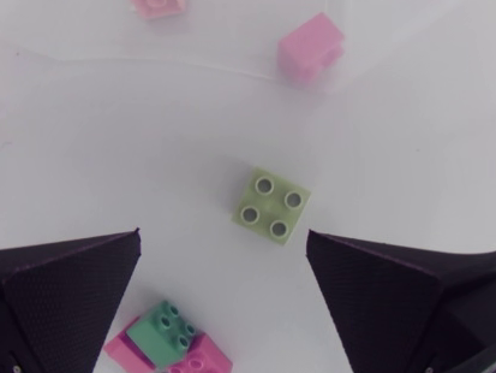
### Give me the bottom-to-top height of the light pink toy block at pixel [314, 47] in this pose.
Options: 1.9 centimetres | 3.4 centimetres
3.4 centimetres

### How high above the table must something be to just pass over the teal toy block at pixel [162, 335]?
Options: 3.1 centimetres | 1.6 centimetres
3.1 centimetres

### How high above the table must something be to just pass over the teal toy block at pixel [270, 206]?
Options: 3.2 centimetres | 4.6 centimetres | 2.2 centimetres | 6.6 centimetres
2.2 centimetres

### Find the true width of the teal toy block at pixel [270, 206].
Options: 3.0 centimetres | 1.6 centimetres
3.0 centimetres

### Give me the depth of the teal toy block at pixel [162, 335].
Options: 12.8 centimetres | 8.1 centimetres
12.8 centimetres

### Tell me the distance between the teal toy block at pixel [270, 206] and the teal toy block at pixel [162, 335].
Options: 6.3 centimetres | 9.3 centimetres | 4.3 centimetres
9.3 centimetres

